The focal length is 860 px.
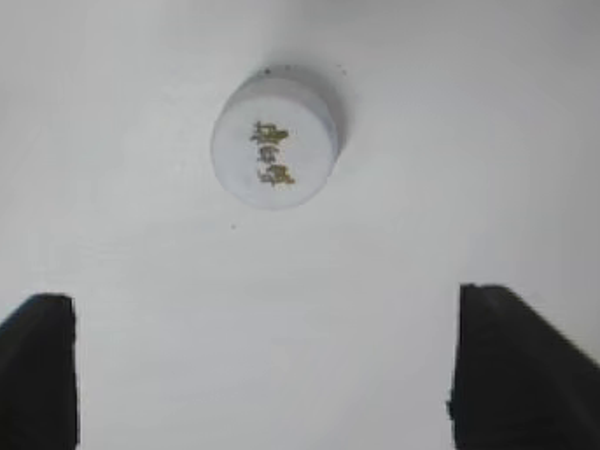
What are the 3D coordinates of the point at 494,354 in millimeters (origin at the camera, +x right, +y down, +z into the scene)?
(23, 15, 104)

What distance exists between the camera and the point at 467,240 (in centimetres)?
20.9

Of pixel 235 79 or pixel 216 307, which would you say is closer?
pixel 235 79

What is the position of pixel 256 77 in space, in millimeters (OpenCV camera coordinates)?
(-10, -34, 198)

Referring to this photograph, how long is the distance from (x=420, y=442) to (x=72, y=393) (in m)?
0.137

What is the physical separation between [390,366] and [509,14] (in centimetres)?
9.4

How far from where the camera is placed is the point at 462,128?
0.198m

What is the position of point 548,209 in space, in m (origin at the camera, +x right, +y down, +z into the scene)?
(0.058, -0.004, 0.204)

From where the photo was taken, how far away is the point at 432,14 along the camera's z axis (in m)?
0.188

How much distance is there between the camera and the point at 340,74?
0.196 metres

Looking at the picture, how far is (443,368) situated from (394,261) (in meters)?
0.032

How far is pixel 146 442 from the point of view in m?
0.246

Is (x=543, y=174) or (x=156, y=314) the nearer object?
(x=543, y=174)

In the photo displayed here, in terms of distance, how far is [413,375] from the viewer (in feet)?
0.743

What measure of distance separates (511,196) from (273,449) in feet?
0.318

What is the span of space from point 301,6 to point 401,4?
0.022m

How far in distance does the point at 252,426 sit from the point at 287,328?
33 millimetres

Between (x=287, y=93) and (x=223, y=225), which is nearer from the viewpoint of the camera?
(x=287, y=93)

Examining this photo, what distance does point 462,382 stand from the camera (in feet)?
0.388

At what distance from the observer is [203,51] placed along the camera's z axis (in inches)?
7.78

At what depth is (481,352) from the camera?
0.109 meters
